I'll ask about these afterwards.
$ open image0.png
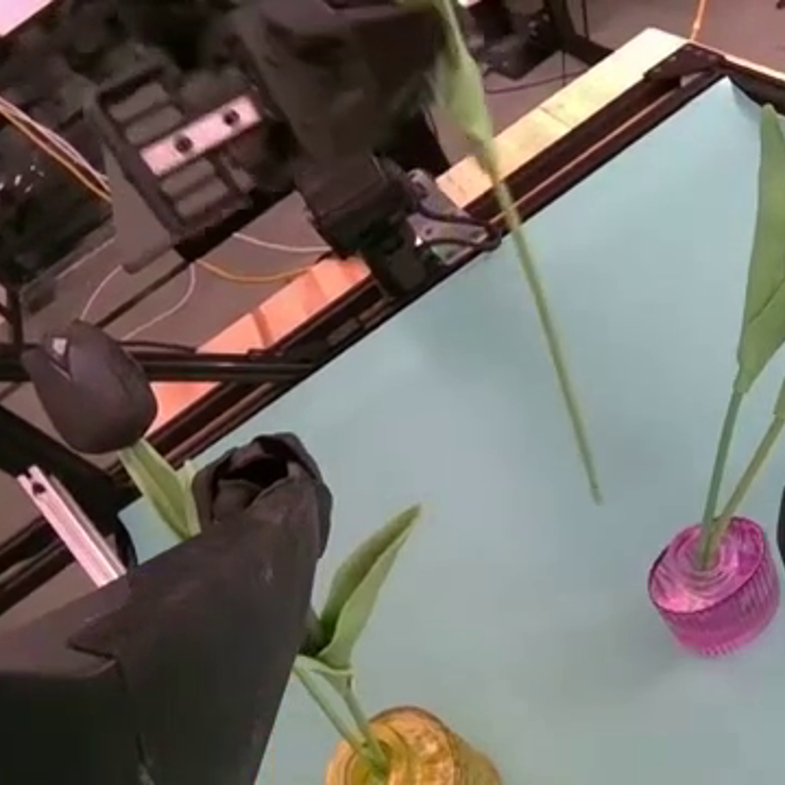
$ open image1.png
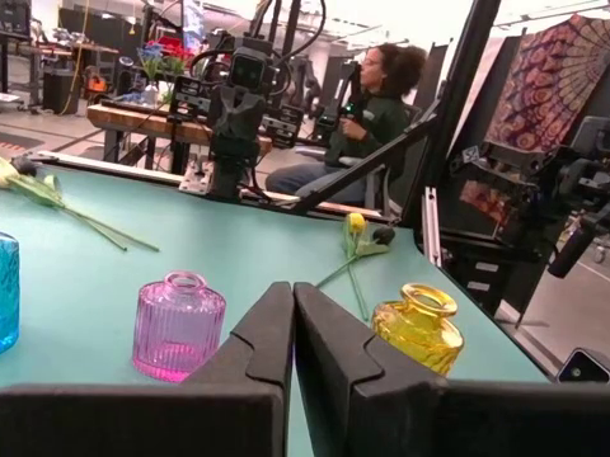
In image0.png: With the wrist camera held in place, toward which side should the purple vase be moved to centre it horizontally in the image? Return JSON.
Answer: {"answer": "left"}
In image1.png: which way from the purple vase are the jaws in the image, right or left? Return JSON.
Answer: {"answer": "right"}
